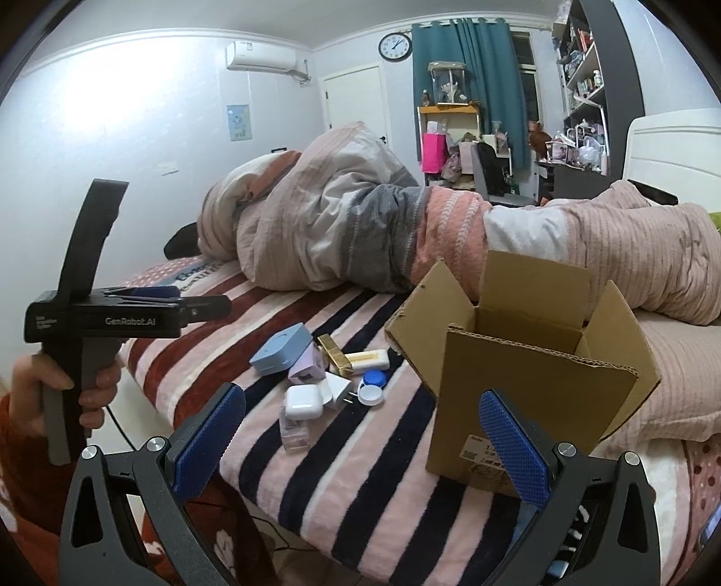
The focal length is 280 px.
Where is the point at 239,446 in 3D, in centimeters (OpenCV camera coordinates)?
(-15.1, 17.3, 29.1)

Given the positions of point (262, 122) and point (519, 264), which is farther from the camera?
point (262, 122)

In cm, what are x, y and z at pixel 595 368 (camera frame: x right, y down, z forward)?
(13.0, 3.4, 11.1)

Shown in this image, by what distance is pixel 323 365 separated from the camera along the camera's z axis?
1.236 ft

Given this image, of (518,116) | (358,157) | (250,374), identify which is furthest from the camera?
(518,116)

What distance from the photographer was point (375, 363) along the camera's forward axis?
1.264 feet

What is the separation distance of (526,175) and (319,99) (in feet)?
9.04

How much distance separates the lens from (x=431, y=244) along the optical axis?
48.4cm

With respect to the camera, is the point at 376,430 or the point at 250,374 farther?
the point at 250,374

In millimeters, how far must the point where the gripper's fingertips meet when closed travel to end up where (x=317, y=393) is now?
205

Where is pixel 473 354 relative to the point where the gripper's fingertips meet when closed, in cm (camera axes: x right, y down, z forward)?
(6.6, -0.8, 2.5)

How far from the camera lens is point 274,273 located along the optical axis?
0.56m

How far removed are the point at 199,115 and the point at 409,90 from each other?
2.24m

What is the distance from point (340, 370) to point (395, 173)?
1.659ft

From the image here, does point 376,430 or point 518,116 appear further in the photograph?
point 518,116

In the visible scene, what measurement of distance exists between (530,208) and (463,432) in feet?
1.39

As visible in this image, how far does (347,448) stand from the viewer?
0.28 metres

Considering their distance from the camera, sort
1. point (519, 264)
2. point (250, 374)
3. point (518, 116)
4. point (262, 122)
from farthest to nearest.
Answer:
1. point (262, 122)
2. point (518, 116)
3. point (250, 374)
4. point (519, 264)

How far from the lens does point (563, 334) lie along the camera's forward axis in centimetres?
25.2

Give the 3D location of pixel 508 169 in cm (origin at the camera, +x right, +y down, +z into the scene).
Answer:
(141.5, -132.4, 217.0)

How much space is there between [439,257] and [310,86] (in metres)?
3.66

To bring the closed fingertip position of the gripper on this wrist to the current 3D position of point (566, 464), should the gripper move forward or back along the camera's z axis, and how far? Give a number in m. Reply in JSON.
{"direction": "back", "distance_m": 0.078}

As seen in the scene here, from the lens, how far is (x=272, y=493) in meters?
0.24

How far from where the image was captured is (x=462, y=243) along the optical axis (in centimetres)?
44.4

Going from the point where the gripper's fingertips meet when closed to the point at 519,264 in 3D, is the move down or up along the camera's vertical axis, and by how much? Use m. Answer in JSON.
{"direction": "up", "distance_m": 0.083}

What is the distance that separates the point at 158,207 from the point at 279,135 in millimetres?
1617

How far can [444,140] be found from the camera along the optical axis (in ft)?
7.64
